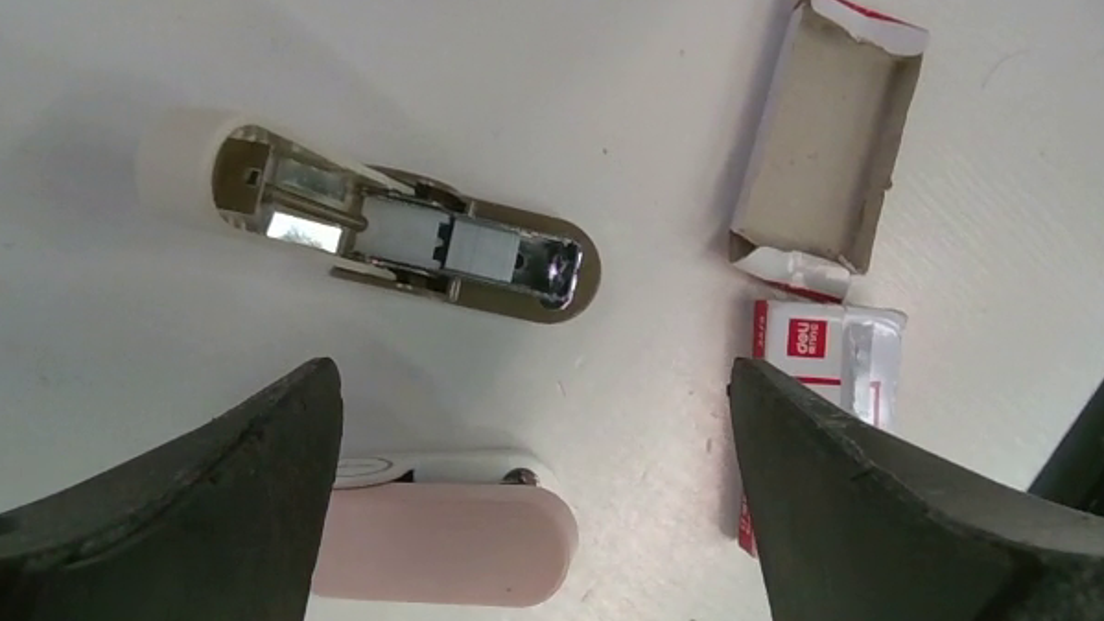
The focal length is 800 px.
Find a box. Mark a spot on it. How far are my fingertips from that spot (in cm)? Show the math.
Where the fingertips would meet: at (535, 377), depth ≈ 14.9 cm
Box: at (846, 74), depth ≈ 22.5 cm
Ahead = object depth − fingertip depth = 22.5 − 14.9 = 7.6 cm
Right of the fingertips ≈ 8.7 cm
Down from the fingertips ≈ -7.7 cm
Total distance = √(ahead² + right² + down²) = √(7.6² + 8.7² + (-7.7)²) = 13.9 cm
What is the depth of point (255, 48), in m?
0.198
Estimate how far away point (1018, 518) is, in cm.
7.5
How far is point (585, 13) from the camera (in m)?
0.214
